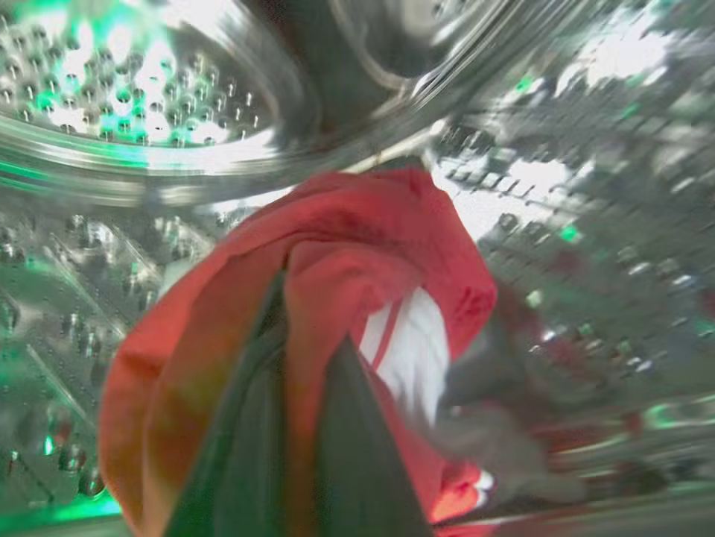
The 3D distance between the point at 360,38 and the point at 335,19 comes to 2.4 cm.
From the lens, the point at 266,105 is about 30.1 cm away.
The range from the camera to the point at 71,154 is 26.7 cm.
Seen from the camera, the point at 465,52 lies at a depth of 28.9 cm.
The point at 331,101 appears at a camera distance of 30.8 cm.
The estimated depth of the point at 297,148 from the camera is 33.5 cm.
